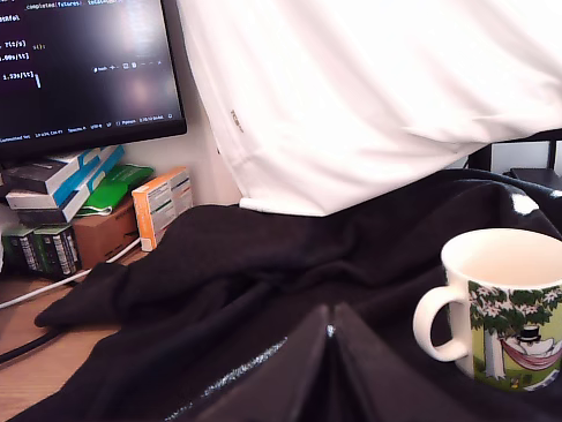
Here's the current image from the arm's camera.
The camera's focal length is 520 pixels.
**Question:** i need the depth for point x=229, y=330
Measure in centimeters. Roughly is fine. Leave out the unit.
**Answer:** 42

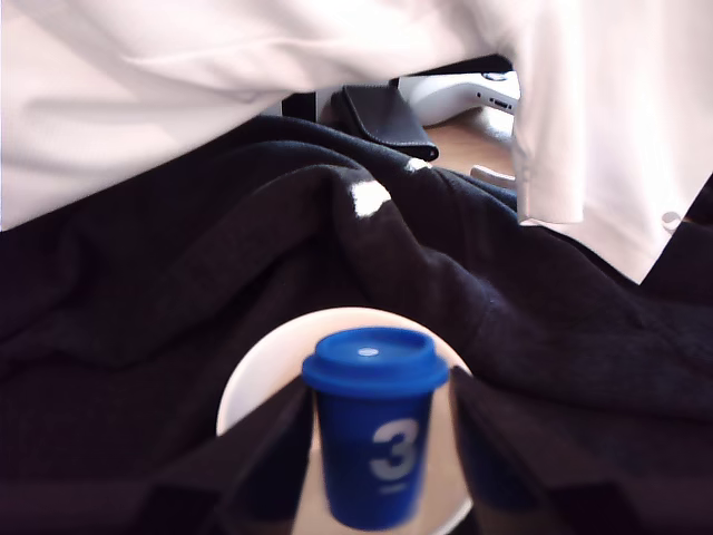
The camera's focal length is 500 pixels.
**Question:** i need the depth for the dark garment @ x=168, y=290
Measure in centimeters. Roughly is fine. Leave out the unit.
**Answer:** 25

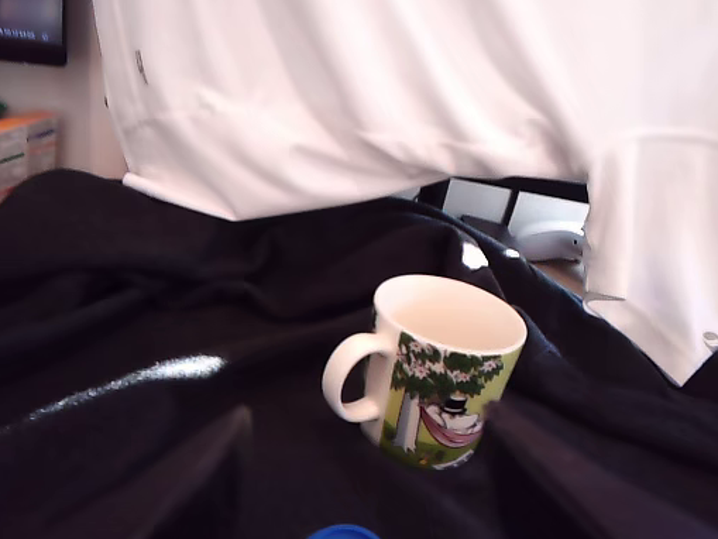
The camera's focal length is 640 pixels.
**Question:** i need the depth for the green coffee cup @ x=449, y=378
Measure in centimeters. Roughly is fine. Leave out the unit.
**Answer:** 31

